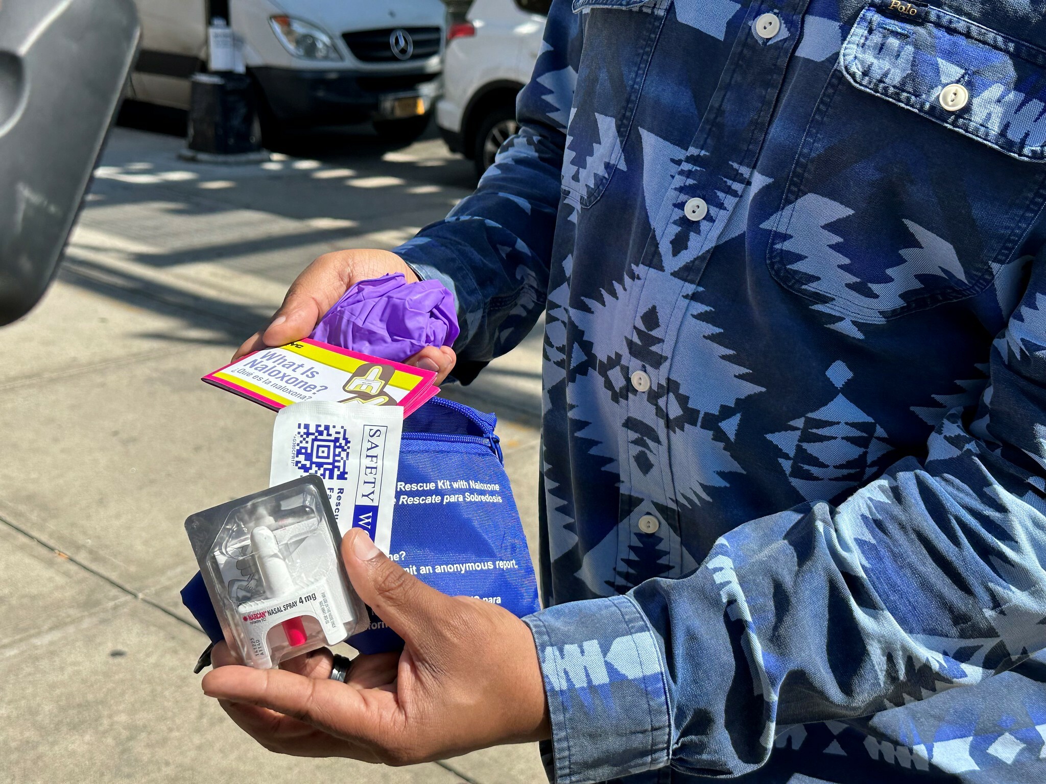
Please estimate how far the blue zippered pouch at <443, 519> lies from the white packet with qr code at <343, 459>.
(a) 6.6 centimeters (b) 4.2 centimeters
(a) 6.6 centimeters
Looking at this picture, how long is the pink and yellow pamphlet at <324, 377>?
(a) 11.8 centimeters (b) 19.6 centimeters
(a) 11.8 centimeters
i wonder if the narcan nasal spray blister pack at <277, 573> is wider than 20 centimeters
(a) Yes (b) No
(b) No
How wide is the white packet with qr code from the gripper's point of view?
(a) 7.3 centimeters (b) 4.8 centimeters
(a) 7.3 centimeters
